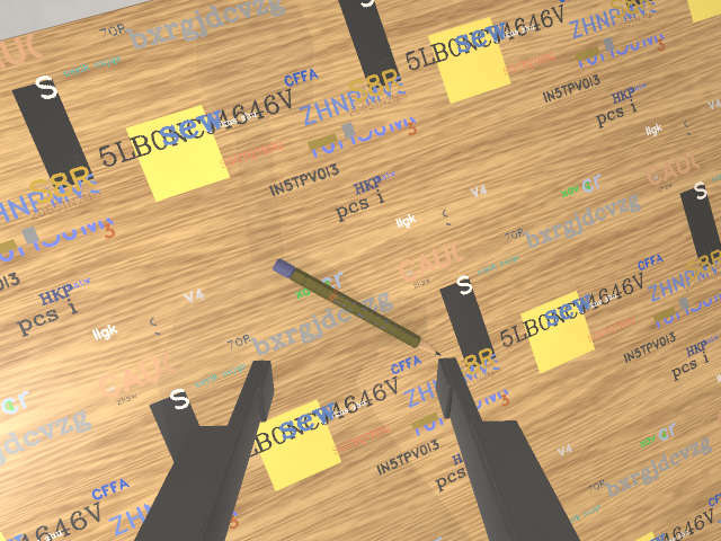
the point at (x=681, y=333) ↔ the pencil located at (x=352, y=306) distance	22.7 cm
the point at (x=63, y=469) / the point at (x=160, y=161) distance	17.4 cm
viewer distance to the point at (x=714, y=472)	25.8 cm
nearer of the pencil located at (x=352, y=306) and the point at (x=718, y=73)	The pencil located at (x=352, y=306)
